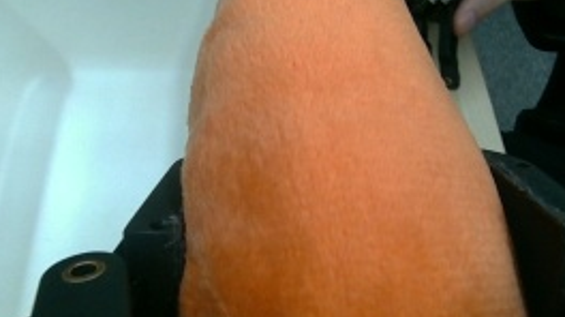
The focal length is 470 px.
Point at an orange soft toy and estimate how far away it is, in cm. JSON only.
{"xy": [354, 311], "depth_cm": 5.9}
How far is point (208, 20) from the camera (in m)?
0.312
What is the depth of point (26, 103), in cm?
31.8
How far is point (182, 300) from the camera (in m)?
0.070
